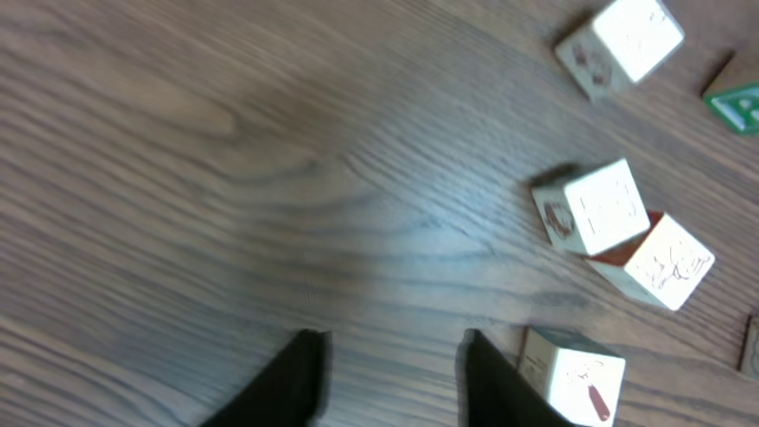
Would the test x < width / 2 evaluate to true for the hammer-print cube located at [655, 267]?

no

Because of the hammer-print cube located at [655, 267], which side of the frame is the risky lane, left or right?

right

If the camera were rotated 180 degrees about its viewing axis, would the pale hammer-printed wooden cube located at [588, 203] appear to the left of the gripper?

yes

